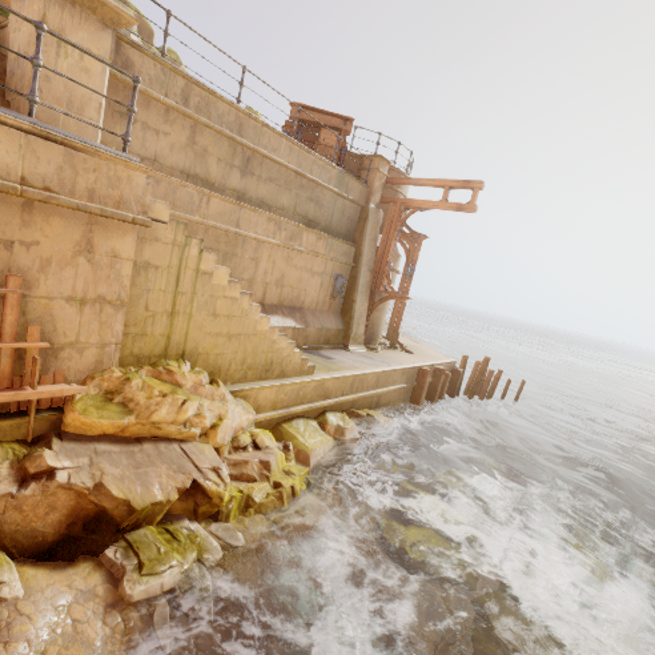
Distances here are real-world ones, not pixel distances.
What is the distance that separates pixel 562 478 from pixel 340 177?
12648 millimetres

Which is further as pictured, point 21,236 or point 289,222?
point 289,222

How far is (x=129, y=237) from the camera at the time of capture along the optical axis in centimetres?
571

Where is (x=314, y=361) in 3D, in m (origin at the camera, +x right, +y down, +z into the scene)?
(-0.43, 1.01, 12.54)

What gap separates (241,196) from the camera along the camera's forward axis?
11.0 m

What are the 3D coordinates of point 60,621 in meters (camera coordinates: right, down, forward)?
(-2.69, 2.95, 3.92)

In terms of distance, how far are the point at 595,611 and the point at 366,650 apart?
4.46 m

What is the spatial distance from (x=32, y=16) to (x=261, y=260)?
684 cm

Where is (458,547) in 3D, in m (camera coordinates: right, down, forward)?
(2.40, 4.10, 7.99)

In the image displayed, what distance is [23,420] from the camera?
4932 millimetres

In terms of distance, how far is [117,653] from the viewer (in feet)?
13.0

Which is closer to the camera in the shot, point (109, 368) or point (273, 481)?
point (109, 368)

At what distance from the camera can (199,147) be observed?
9593mm

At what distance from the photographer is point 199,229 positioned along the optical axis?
989 centimetres

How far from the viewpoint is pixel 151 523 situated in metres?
5.34

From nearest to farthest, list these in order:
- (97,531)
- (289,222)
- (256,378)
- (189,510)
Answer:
(97,531), (189,510), (256,378), (289,222)

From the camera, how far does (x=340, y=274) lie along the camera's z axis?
50.5 ft

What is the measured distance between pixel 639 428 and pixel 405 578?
91.9 feet

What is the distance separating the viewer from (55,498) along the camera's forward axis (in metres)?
4.62

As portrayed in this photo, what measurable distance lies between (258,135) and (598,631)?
12.0 m

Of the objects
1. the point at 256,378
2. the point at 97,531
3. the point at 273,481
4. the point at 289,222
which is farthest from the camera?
the point at 289,222

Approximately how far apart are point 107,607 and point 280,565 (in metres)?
2.41
